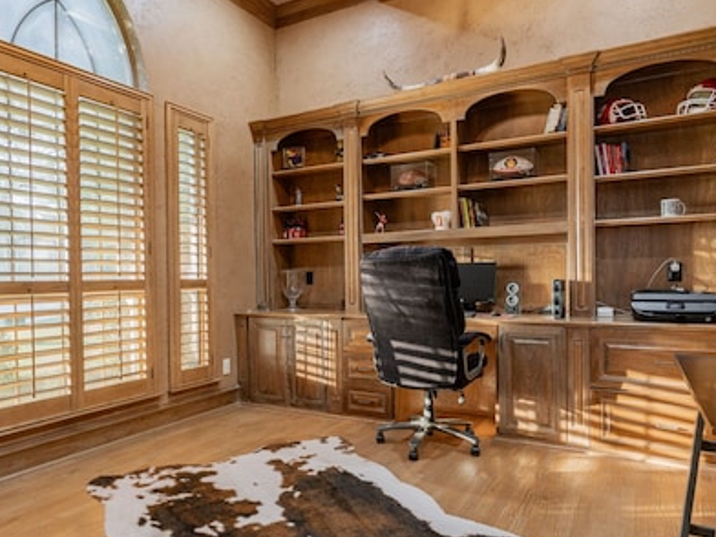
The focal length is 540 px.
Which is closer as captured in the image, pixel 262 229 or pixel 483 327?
pixel 483 327

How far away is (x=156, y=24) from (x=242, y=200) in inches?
57.2

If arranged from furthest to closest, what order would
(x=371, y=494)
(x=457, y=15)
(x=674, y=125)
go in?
1. (x=457, y=15)
2. (x=674, y=125)
3. (x=371, y=494)

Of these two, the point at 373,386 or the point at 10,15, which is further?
the point at 373,386

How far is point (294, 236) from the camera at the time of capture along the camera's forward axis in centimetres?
470

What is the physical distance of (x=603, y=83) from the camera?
3476 millimetres

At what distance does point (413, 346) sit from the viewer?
3.09 m

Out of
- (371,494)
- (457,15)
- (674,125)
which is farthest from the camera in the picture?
(457,15)

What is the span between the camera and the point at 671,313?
10.1 ft

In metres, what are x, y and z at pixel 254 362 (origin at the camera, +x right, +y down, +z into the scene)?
(-0.86, 0.78, 4.36)

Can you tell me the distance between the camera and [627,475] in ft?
9.26

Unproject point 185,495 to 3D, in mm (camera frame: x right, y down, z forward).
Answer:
(-822, 1078, 2469)

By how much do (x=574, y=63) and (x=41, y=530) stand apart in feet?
12.6

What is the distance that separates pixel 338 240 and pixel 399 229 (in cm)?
50

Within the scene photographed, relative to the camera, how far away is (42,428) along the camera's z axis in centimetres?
290

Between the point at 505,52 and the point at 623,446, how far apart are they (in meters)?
2.80

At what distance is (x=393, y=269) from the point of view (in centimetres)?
301

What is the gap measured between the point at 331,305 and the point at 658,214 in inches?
100

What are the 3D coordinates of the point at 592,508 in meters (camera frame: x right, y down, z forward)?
(1.03, 1.06, 2.41)

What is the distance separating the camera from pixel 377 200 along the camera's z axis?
4422 mm

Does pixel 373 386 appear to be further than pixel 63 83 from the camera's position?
Yes

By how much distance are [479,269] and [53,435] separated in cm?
294

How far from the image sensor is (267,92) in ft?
16.2
